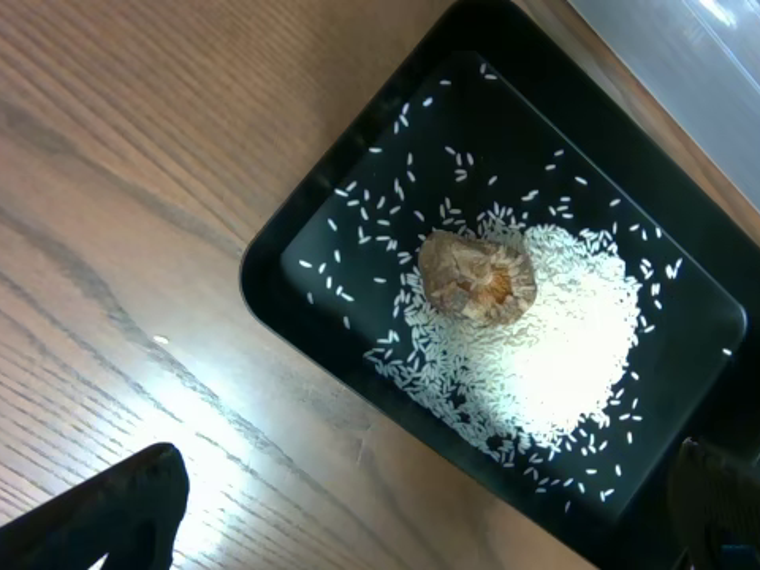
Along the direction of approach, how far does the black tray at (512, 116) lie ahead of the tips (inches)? 8.8 inches.
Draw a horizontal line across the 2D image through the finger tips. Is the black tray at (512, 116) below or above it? Above.
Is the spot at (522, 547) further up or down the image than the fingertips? Down.
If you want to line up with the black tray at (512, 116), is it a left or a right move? Right.
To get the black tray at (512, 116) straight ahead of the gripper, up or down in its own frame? Up.
